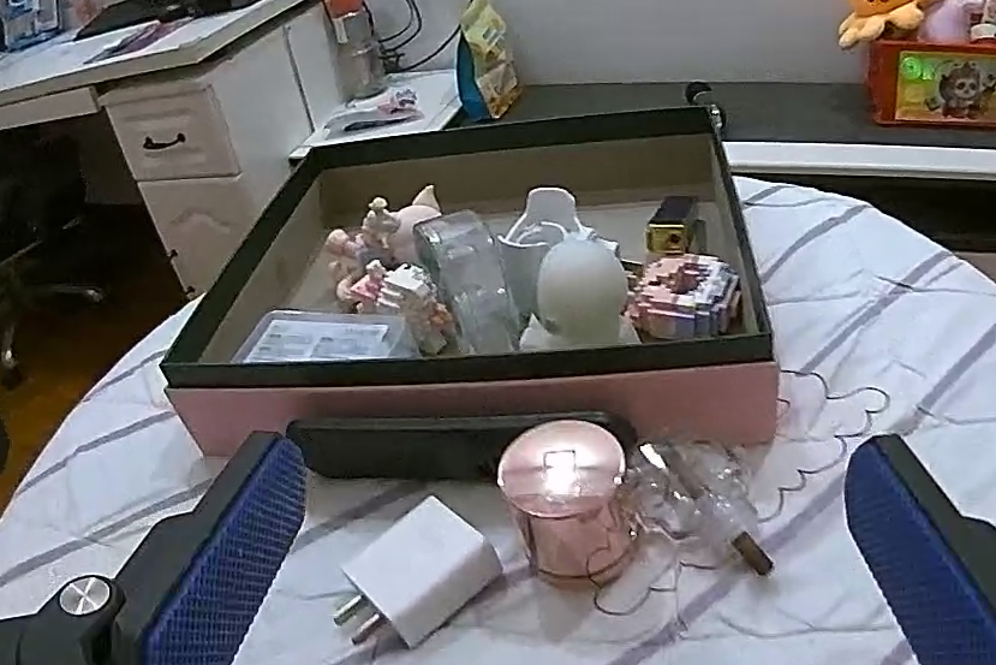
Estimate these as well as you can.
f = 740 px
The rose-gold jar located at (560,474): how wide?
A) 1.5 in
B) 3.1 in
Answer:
A
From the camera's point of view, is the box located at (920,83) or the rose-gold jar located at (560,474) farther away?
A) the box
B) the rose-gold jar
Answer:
A
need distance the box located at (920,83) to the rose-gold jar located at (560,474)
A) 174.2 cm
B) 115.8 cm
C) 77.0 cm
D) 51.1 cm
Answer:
B
